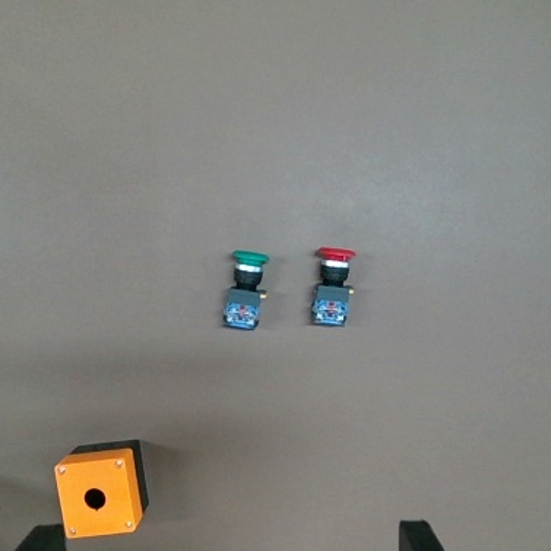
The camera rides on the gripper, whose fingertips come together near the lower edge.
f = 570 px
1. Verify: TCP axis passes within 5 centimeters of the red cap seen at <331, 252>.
no
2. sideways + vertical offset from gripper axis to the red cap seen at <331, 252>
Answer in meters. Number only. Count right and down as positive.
0.076, -0.087
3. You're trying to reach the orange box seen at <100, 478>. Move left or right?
left
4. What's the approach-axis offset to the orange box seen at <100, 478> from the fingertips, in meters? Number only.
0.387
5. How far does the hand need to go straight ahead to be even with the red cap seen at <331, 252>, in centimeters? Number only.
42.1
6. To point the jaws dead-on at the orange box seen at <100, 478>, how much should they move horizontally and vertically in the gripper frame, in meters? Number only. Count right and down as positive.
-0.156, 0.137
